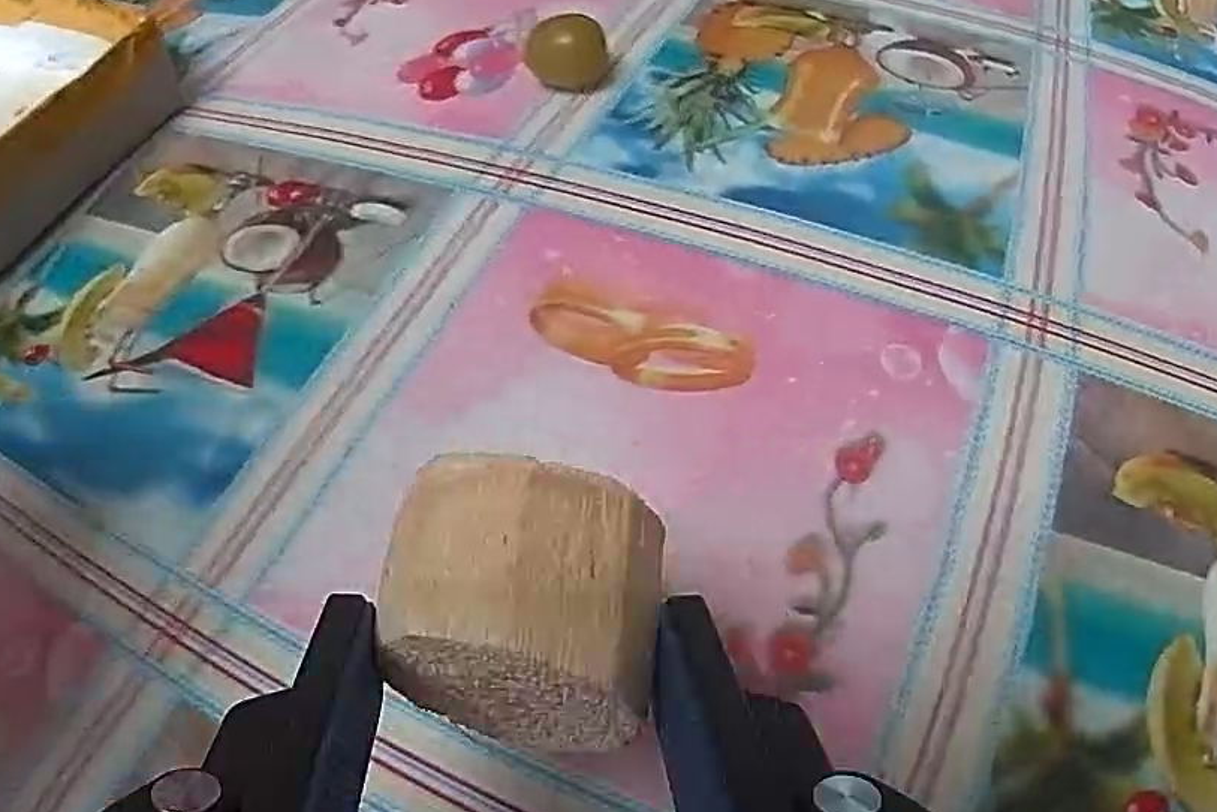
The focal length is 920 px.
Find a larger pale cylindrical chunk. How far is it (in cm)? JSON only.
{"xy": [521, 582], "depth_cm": 10.3}
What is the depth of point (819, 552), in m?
0.17
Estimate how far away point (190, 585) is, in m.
0.18
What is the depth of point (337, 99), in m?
0.29
